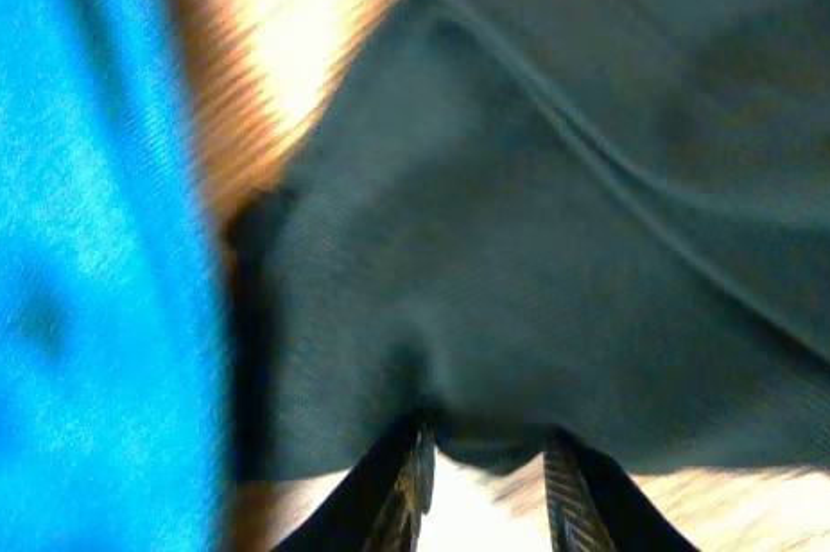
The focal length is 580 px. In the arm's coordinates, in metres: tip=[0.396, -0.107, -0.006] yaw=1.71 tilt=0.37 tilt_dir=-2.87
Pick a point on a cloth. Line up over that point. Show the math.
Cloth: pixel (74, 382)
Where the gripper would land: (489, 428)
Gap right in the picture ~ -0.072 m
Gap up in the picture ~ 0.007 m
Picture right, in the arm's axes = (cos(yaw), sin(yaw)) = (cos(1.71), sin(1.71)) = (-0.139, 0.990)
Picture up, in the arm's axes = (-sin(yaw), cos(yaw)) = (-0.990, -0.139)
Move = gap right * picture right + gap up * picture up = -0.072 * (-0.139, 0.990) + 0.007 * (-0.990, -0.139) = (0.003, -0.072) m
Target = tip + move = (0.396, -0.107) + (0.003, -0.072) = (0.399, -0.179) m
Distance to move = sqrt(0.003**2 + (-0.072)**2) = 0.072 m
Lined up before the move (within 0.02 m)? 0.072 >= 0.02, so no
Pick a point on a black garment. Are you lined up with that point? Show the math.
Black garment: pixel (664, 217)
Where the gripper would land: (489, 428)
Gap right in the picture ~ 0.027 m
Gap up in the picture ~ 0.037 m
Picture right, in the arm's axes = (cos(yaw), sin(yaw)) = (cos(1.71), sin(1.71)) = (-0.139, 0.990)
Picture up, in the arm's axes = (-sin(yaw), cos(yaw)) = (-0.990, -0.139)
Move = gap right * picture right + gap up * picture up = 0.027 * (-0.139, 0.990) + 0.037 * (-0.990, -0.139) = (-0.040, 0.022) m
Target = tip + move = (0.396, -0.107) + (-0.040, 0.022) = (0.356, -0.085) m
Distance to move = sqrt((-0.040)**2 + 0.022**2) = 0.046 m
Lined up (within 0.02 m)? 0.046 >= 0.02, so no
